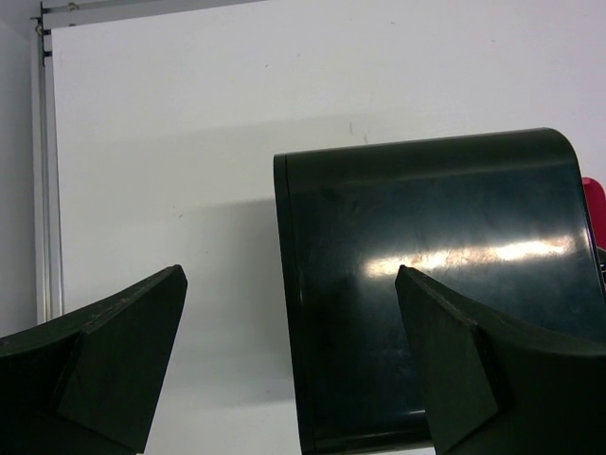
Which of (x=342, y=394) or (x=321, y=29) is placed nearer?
(x=342, y=394)

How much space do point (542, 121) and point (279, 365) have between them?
402mm

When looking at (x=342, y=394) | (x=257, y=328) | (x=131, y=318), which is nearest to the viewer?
(x=131, y=318)

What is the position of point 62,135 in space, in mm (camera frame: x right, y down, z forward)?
(-286, -109, 430)

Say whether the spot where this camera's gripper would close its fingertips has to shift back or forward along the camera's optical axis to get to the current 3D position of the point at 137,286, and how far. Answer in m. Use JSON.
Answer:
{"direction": "back", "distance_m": 0.031}

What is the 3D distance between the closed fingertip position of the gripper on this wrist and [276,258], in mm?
256

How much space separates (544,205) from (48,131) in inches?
19.85

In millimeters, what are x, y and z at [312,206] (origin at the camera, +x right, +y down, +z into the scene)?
(4, -13, 225)

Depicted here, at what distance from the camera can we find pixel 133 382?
0.106m

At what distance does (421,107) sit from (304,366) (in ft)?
1.103

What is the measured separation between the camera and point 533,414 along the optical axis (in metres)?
0.063

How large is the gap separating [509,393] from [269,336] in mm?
342

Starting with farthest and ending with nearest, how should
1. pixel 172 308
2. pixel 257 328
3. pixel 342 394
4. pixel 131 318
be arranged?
pixel 257 328
pixel 342 394
pixel 172 308
pixel 131 318

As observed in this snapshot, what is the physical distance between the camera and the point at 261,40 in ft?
1.453

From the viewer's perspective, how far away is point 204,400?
0.382 meters

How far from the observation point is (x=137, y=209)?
1.362ft

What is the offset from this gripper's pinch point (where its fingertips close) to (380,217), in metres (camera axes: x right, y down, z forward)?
(0.051, -0.025, 0.074)

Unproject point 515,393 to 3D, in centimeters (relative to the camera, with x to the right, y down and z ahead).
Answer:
(3.8, 3.0, 6.6)

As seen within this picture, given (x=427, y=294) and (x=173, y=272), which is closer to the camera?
(x=427, y=294)

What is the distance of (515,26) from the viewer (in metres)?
0.440

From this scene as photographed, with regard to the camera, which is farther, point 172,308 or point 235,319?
point 235,319

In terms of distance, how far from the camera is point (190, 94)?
1.427 feet

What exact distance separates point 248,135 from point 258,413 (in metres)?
0.302

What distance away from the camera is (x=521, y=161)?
22.6cm

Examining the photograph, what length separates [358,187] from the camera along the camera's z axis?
0.227 m

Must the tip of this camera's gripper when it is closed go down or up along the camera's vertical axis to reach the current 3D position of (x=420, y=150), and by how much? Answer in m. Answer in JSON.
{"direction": "up", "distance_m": 0.067}

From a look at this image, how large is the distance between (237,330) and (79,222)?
0.711ft
